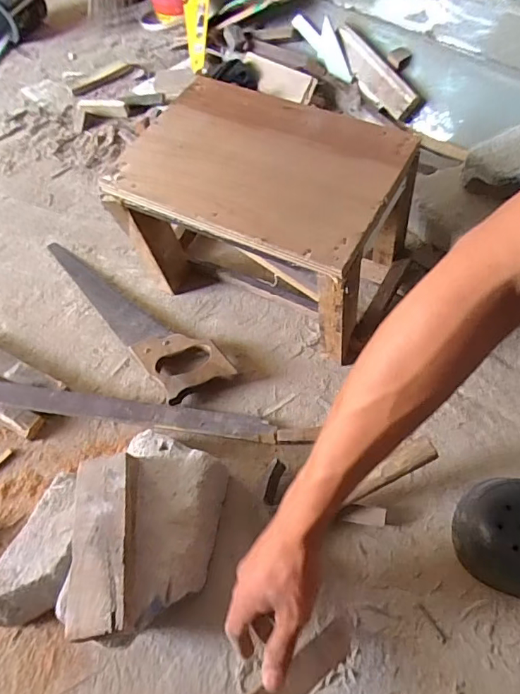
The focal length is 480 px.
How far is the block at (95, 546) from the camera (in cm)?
48.5
